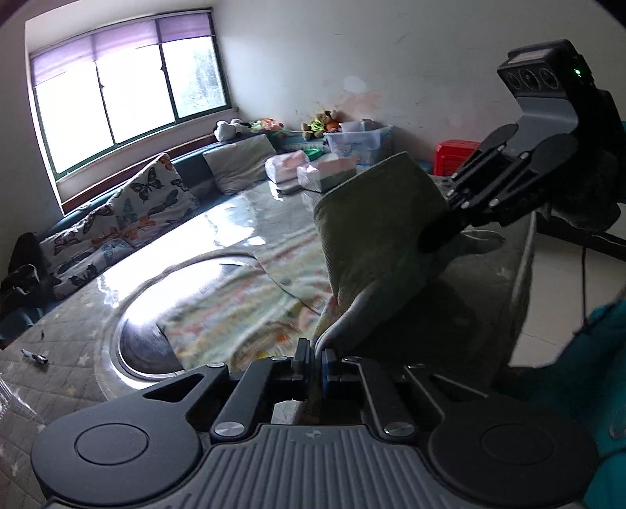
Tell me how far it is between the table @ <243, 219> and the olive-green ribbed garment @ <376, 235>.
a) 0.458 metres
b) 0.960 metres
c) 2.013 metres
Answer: a
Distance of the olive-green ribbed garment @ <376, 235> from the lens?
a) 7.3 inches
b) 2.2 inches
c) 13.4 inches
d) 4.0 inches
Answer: a
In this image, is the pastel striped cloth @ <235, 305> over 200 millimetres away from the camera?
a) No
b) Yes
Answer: b
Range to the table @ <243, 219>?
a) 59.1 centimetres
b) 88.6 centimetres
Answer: a
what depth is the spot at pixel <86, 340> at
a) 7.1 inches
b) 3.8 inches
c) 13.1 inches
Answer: c
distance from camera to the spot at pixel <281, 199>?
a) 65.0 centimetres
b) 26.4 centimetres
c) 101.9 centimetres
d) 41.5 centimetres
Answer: a
